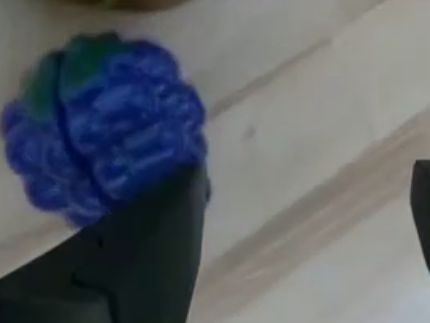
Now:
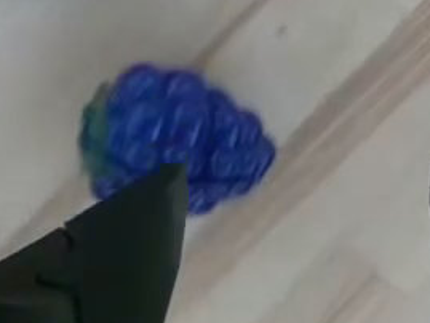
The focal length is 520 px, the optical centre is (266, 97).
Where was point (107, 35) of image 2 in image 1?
hidden
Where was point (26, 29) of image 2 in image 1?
out of view
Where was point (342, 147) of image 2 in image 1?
[284, 268]
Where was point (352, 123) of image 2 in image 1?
[299, 244]
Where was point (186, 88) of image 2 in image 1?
hidden
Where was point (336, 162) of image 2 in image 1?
[274, 283]
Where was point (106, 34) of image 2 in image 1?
hidden
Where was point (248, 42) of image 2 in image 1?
[214, 137]
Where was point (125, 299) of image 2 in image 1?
on the gripper
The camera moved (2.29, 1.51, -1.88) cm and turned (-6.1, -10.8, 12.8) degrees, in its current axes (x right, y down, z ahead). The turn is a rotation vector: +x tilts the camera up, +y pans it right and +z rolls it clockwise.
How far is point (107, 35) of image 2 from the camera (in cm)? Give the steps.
In image 1: hidden, so can't triangulate
Estimated depth: about 17.8 cm
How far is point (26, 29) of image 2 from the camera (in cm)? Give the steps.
In image 1: out of view, so can't triangulate
Estimated depth: about 17.1 cm
